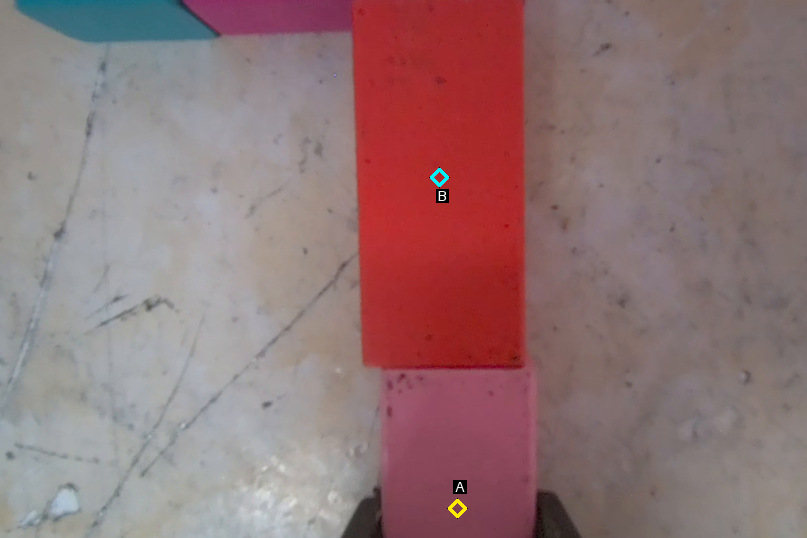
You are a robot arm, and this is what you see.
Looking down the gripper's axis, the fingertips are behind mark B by 1.6 cm.
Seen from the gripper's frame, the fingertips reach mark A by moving 0.1 cm to the right, 1.6 cm up and 0.6 cm back.
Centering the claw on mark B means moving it 0.3 cm to the left and 6.7 cm up.
